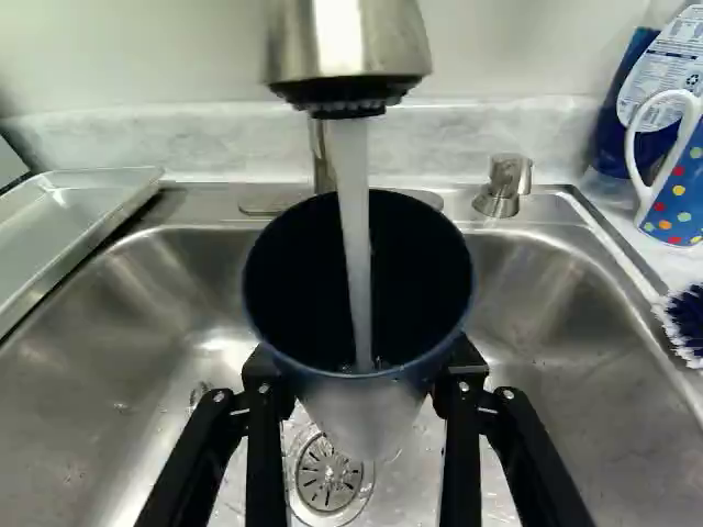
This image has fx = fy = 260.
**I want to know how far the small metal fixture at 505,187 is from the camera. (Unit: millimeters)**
288

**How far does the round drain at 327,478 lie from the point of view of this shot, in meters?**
0.321

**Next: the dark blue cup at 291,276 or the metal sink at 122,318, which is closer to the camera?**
dark blue cup

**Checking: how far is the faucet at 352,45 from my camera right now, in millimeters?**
64

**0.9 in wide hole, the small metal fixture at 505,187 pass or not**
no

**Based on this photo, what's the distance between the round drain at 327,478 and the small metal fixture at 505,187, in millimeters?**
403

